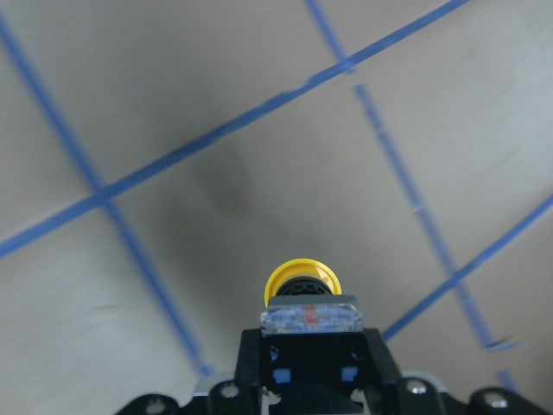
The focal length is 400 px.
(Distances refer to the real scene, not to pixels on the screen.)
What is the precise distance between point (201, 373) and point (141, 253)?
0.357ft

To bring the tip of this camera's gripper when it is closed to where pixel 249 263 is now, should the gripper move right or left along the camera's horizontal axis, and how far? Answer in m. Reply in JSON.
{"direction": "left", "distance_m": 0.038}

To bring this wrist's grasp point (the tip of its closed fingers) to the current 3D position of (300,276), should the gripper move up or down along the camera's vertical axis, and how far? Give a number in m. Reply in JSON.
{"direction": "up", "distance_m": 0.025}

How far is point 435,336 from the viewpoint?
393 mm

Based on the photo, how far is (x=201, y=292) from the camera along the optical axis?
32.8 centimetres

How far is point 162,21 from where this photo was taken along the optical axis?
0.331 metres

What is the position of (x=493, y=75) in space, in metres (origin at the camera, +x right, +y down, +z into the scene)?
(0.232, -0.144, 0.432)

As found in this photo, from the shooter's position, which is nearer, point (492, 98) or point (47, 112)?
point (47, 112)

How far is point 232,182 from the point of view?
34.1 cm

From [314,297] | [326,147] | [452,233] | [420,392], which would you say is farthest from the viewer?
[452,233]

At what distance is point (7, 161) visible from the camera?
11.52 inches

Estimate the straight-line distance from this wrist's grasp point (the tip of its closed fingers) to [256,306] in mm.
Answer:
186

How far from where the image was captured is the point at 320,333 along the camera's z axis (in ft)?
0.445

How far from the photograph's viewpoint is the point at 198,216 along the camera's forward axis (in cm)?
33.1

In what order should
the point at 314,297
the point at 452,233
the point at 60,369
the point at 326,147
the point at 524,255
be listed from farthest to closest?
1. the point at 524,255
2. the point at 452,233
3. the point at 326,147
4. the point at 60,369
5. the point at 314,297

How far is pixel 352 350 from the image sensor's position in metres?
0.136

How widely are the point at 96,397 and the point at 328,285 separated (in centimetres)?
21.9

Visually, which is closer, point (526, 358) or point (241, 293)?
point (241, 293)

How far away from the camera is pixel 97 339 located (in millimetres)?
303

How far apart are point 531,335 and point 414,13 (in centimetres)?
36.1

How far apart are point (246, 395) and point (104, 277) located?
0.232m

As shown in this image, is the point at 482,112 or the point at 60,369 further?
the point at 482,112

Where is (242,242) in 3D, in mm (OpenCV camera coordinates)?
(-31, 28, 341)

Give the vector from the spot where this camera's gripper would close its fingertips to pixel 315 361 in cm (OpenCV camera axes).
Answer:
(0.0, -0.6, -2.6)

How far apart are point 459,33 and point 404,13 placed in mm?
67

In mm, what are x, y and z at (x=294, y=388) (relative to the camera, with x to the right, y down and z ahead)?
(5, 59, 133)

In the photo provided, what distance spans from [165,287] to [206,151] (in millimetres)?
116
